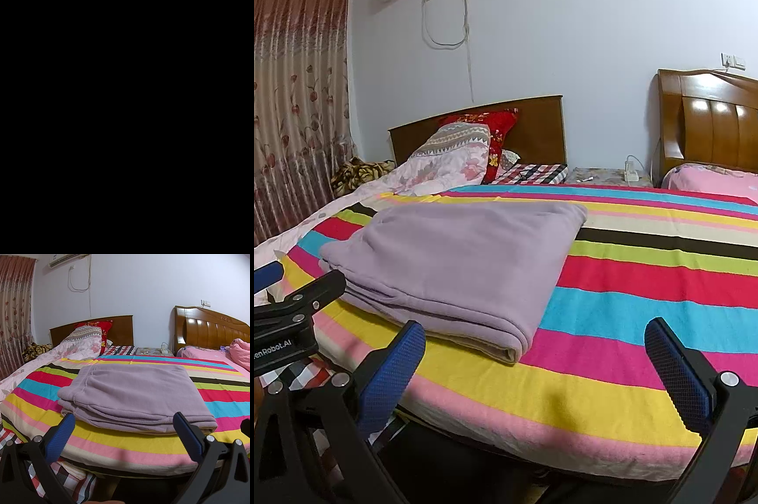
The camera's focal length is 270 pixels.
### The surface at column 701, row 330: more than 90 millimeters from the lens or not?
Yes

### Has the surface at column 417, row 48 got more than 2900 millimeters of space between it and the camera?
No

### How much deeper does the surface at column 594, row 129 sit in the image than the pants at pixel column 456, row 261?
1245 millimeters

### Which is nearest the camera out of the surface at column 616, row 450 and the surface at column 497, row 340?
The surface at column 616, row 450

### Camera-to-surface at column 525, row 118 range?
1611 millimeters

